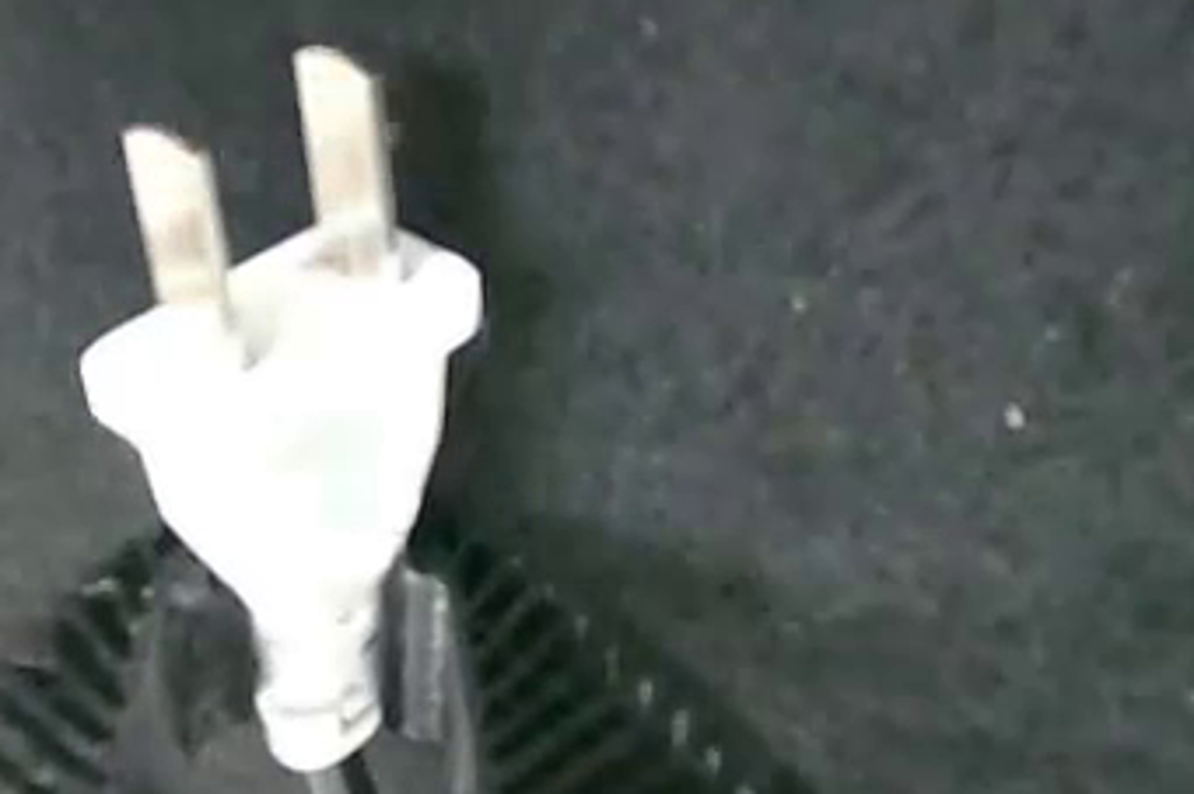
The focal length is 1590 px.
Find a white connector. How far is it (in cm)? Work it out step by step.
Pixel: (274, 386)
Edges: (154, 490), (479, 318)
Apparent span = sqrt((479 - 154)**2 + (490 - 318)**2) = 368 px
Real span ~ 2.5 cm
Depth = focal length * real span / apparent span = 1590 * 2.5 / 368 = 10.8 cm
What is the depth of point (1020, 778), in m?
0.117
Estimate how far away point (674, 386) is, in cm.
10.9
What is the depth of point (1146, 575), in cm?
10.5
